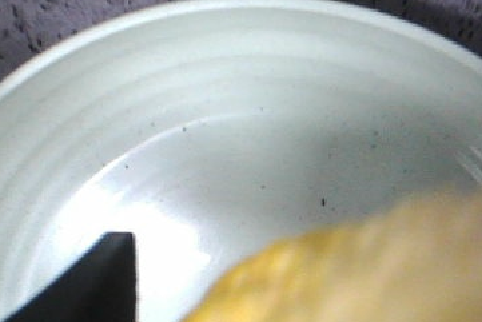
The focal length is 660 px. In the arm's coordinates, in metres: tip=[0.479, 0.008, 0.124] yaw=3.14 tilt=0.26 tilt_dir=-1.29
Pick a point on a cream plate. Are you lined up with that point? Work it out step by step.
Cream plate: at (212, 127)
Spot straight below the gripper: (276, 281)
Gap right in the picture ≈ -0.021 m
Gap up in the picture ≈ 0.020 m
Picture right, in the arm's axes = (cos(yaw), sin(yaw)) = (cos(3.14), sin(3.14)) = (-1.000, 0.002)
Picture up, in the arm's axes = (-sin(yaw), cos(yaw)) = (-0.002, -1.000)
Move = gap right · picture right + gap up · picture up = -0.021 · (-1.000, 0.002) + 0.020 · (-0.002, -1.000) = (0.021, -0.020) m
Target = tip + move = (0.479, 0.008) + (0.021, -0.020) = (0.500, -0.012) m
Length of the move = √(0.021² + (-0.020)²) = 0.029 m
Lined up (within 0.02 m)? 0.029 ≥ 0.02, so no
